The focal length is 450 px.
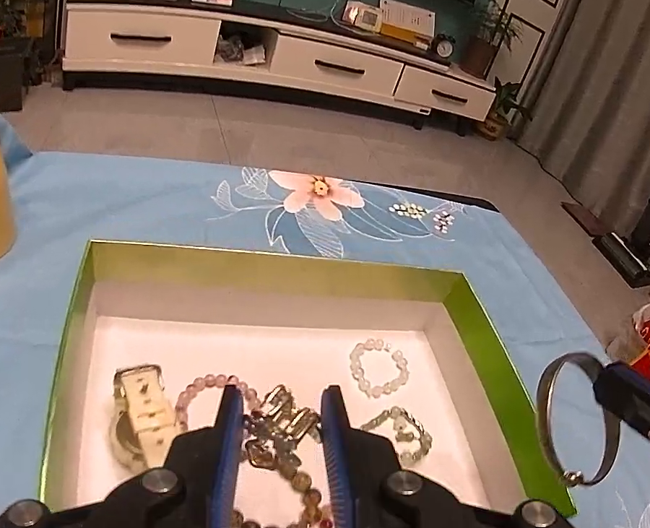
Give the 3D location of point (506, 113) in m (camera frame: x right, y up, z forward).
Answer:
(1.161, 0.948, 2.534)

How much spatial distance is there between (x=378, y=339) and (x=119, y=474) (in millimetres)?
219

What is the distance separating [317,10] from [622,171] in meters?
1.79

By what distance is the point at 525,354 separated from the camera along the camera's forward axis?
41.2 centimetres

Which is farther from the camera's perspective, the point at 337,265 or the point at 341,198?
the point at 341,198

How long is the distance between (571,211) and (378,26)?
53.30 inches

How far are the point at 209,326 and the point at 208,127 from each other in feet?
4.54

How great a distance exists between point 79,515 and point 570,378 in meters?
0.47

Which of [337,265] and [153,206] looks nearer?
[337,265]

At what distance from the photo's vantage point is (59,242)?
12.98 inches

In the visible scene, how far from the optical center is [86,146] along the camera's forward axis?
48.84 inches

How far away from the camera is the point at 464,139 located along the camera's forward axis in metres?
2.35

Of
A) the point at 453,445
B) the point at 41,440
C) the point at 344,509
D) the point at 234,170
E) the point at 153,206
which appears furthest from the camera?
the point at 234,170

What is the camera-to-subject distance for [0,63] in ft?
3.71

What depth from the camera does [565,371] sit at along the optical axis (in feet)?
1.35

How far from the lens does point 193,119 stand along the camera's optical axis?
1.55 meters

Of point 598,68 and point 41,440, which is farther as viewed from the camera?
point 598,68

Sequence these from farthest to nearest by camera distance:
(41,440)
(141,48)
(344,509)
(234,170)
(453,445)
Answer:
(141,48), (234,170), (453,445), (41,440), (344,509)

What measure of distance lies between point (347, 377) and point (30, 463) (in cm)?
22.6

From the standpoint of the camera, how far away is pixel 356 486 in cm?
7.6

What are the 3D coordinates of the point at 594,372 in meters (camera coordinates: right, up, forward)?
(0.126, -0.047, 0.173)

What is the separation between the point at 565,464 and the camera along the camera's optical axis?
0.32 meters

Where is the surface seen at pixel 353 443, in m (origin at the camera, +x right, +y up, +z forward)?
(0.007, -0.038, 0.089)
